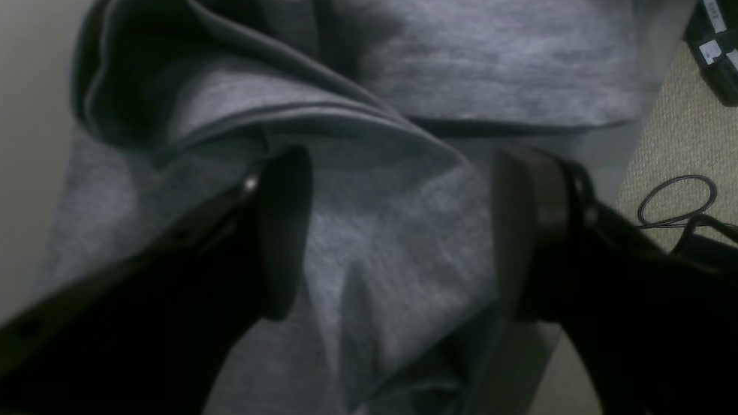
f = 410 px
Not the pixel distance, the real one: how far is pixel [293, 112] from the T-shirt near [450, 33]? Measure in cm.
6.0 cm.

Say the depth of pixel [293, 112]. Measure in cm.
12.2 cm.

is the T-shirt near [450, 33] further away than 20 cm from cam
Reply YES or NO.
NO.

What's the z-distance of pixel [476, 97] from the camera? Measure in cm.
13.5 cm.

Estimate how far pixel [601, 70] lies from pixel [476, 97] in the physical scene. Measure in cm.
4.7 cm.

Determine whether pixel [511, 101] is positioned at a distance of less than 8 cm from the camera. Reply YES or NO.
NO.

